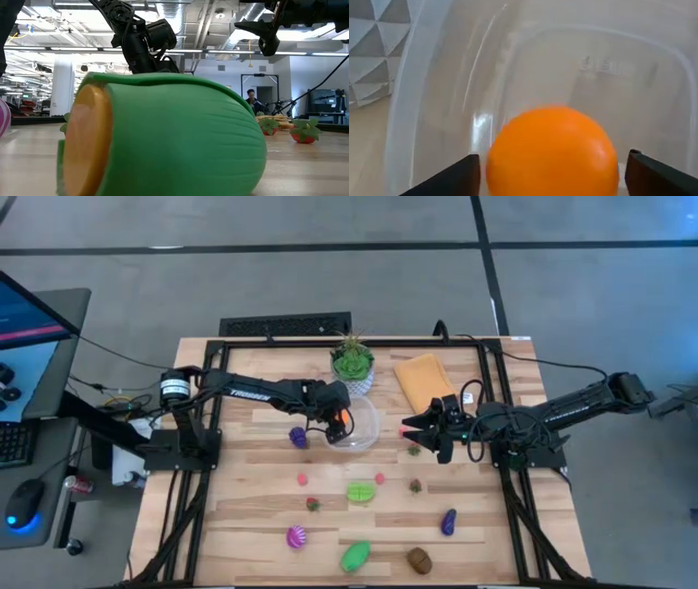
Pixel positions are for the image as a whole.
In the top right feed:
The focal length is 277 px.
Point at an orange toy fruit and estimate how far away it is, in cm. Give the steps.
Pixel: (554, 172)
Edge pixels: (486, 179), (617, 168)
Span in the image = √((617 − 486)² + (179 − 168)²) = 131 px
Actual span ≈ 4.2 cm
Depth = focal length × actual span ÷ span in the image = 277 × 4.2 ÷ 131 = 8.9 cm
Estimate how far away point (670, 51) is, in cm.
15.1
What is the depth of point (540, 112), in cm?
9.3
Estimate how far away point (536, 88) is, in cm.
14.8
